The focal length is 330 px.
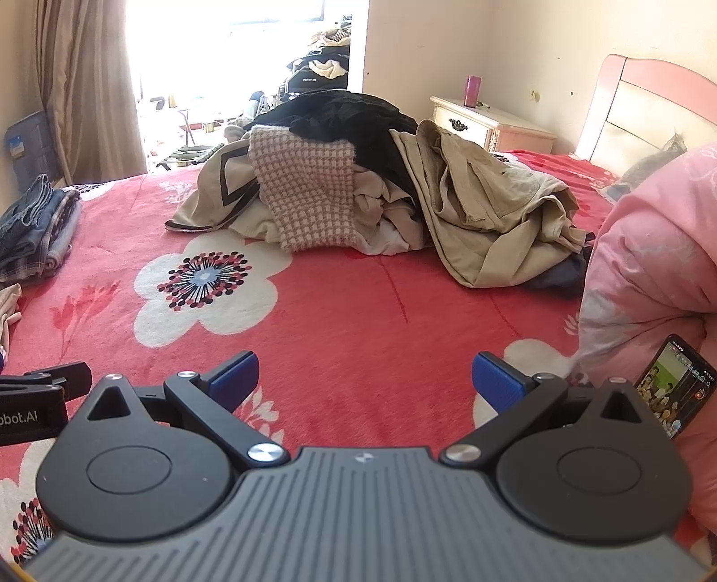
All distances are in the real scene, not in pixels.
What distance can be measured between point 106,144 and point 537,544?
6.303 feet

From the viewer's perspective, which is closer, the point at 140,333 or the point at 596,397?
the point at 596,397

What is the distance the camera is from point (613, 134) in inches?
37.15

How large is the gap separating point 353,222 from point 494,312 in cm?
21.0

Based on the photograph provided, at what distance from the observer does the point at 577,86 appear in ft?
3.591

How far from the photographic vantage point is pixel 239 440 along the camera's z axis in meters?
0.061

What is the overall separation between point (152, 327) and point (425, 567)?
0.325 m

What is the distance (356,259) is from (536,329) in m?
0.213

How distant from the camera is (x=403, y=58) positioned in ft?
4.795

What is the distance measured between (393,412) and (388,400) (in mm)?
11

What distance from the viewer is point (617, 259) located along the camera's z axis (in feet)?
0.860

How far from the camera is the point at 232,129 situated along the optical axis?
0.494 meters

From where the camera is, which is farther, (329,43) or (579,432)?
(329,43)

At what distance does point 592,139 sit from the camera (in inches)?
42.14

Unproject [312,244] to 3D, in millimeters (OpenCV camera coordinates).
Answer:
(-64, -50, 398)

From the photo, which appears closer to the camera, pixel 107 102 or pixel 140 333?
pixel 140 333

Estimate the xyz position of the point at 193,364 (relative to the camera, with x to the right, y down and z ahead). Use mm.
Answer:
(-144, 66, 248)

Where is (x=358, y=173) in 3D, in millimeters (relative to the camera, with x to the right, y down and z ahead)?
(-11, -154, 440)

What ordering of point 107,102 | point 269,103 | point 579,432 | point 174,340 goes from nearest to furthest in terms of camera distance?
1. point 579,432
2. point 174,340
3. point 107,102
4. point 269,103

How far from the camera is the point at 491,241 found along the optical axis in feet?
1.448

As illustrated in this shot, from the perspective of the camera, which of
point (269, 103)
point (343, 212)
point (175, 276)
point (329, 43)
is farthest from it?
point (269, 103)

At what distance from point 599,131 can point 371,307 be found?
4.464 feet

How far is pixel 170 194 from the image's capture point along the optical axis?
1.710 feet
